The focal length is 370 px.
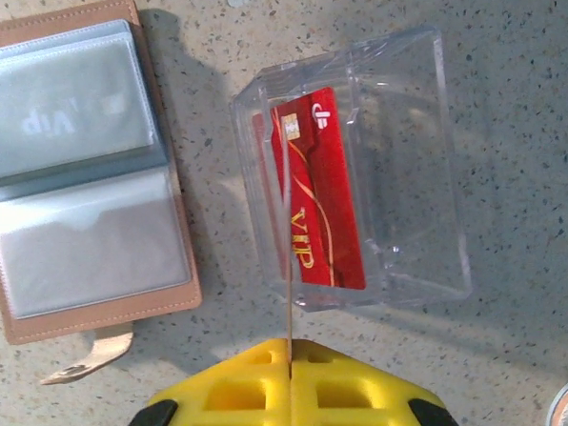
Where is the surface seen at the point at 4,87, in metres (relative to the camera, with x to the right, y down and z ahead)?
(-0.134, -0.060, 0.179)

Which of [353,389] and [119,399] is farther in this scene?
[119,399]

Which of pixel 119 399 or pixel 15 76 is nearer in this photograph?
pixel 15 76

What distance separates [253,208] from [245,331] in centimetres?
7.0

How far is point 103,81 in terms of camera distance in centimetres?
17.9

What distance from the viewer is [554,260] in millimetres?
207

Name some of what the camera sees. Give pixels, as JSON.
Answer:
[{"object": "clear box", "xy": [417, 178]}]

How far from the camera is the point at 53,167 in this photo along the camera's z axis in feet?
0.60

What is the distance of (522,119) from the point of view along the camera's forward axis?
0.20m

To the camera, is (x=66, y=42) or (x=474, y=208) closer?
(x=66, y=42)

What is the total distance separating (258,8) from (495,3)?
12.2 centimetres

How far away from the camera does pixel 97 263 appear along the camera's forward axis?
188 mm

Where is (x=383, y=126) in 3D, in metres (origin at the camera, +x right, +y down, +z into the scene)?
(0.053, -0.046, 0.198)

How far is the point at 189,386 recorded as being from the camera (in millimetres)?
67

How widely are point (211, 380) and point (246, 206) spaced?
136 millimetres

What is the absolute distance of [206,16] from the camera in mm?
190

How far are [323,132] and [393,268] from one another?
0.09m

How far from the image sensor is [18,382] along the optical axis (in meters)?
0.21
